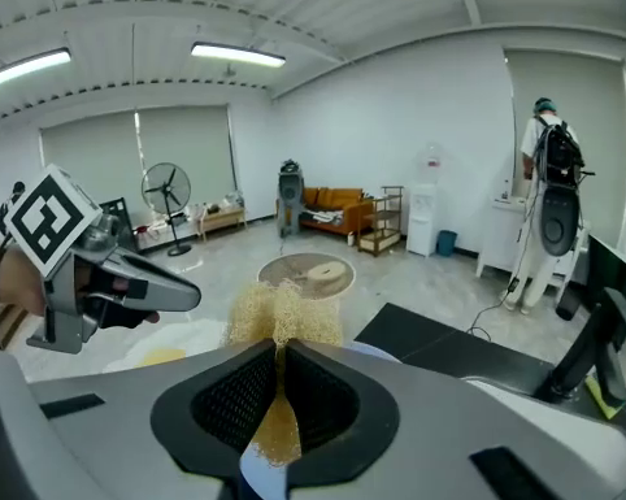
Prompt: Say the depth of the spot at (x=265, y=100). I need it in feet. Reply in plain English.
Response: I'd estimate 10.2 feet.

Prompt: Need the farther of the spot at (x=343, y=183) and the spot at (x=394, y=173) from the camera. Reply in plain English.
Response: The spot at (x=343, y=183).

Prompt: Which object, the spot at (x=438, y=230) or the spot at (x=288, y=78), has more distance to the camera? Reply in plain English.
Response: The spot at (x=288, y=78) is more distant.

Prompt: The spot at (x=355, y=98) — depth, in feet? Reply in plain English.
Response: Close to 7.6 feet.

